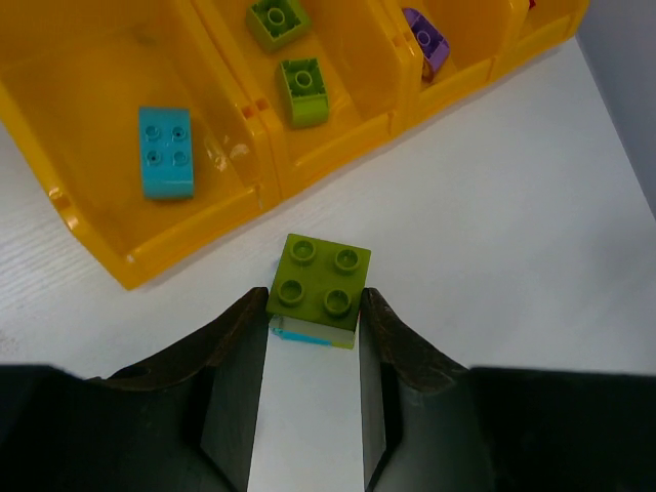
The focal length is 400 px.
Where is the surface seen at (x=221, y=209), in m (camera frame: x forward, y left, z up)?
(0.262, 0.067, 0.028)

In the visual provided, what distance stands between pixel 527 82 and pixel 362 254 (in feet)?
1.278

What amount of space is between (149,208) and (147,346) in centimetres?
9.8

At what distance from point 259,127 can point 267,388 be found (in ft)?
0.637

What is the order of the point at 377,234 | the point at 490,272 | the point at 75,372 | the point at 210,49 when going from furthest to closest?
the point at 490,272
the point at 377,234
the point at 75,372
the point at 210,49

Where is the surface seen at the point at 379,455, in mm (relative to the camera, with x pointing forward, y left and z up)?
(73, -10, -37)

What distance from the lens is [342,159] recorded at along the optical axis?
11.98 inches

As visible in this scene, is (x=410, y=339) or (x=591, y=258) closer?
(x=410, y=339)

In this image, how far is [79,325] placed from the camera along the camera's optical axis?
0.268 m

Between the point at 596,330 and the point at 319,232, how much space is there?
339 mm

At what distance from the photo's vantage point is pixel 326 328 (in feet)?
0.437

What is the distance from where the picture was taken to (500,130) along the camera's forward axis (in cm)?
40.5

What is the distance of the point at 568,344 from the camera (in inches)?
16.64

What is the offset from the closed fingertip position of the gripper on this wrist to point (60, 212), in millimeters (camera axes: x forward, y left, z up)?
(53, 129, 37)

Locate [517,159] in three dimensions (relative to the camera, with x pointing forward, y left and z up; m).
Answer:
(0.411, -0.200, 0.096)

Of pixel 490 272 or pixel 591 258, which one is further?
pixel 591 258

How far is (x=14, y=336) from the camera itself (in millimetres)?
255

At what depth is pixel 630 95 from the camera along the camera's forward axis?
1.556 ft

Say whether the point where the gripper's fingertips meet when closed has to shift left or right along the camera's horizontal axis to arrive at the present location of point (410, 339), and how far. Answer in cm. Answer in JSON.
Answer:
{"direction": "right", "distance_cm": 2.6}

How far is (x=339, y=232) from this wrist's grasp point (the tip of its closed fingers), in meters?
0.193

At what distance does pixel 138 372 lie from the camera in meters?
0.073

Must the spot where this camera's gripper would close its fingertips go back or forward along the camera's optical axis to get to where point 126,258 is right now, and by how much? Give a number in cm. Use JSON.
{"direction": "forward", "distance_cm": 9.0}

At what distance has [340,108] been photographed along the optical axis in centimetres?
34.0

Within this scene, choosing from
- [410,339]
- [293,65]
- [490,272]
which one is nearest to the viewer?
[410,339]

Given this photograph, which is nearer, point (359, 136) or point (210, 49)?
point (210, 49)

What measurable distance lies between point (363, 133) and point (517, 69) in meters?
0.234

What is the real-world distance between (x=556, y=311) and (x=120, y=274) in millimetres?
412
